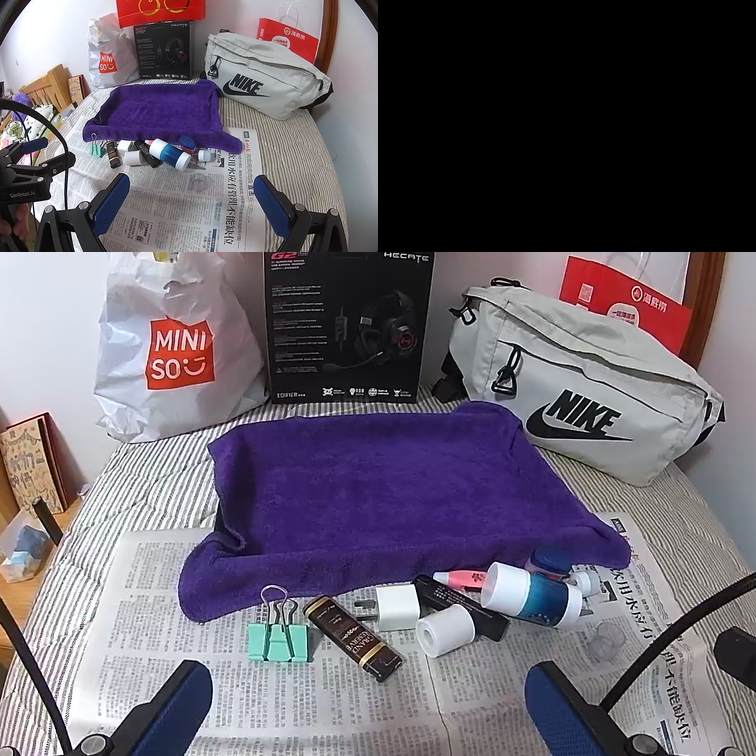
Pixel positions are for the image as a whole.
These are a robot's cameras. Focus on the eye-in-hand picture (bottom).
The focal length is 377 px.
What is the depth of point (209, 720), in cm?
21.3
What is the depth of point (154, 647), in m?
0.245
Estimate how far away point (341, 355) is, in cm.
45.1
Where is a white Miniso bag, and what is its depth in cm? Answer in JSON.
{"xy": [173, 333], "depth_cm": 32.8}
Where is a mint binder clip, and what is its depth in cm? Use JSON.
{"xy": [276, 639], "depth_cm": 24.4}
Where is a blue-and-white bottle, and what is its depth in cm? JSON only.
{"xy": [534, 594], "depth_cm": 25.2}
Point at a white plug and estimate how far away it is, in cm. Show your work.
Pixel: (395, 608)
Endpoints: (386, 585), (389, 631)
Span in pixels = sqrt((389 - 386)^2 + (631 - 585)^2) = 46 px
Real span ≈ 3.2 cm
Distance = focal length * real span / span in pixels = 377 * 3.2 / 46 = 26.2 cm
